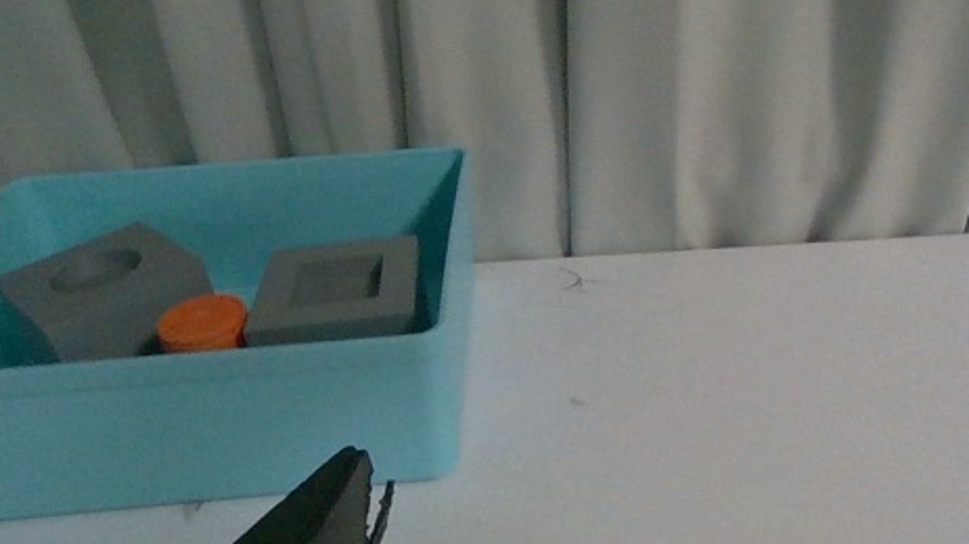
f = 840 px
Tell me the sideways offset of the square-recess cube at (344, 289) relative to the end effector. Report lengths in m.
Should be 0.161 metres to the left.

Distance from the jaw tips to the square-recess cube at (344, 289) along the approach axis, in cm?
About 33.2 centimetres.

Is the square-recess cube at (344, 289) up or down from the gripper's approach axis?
Go down.

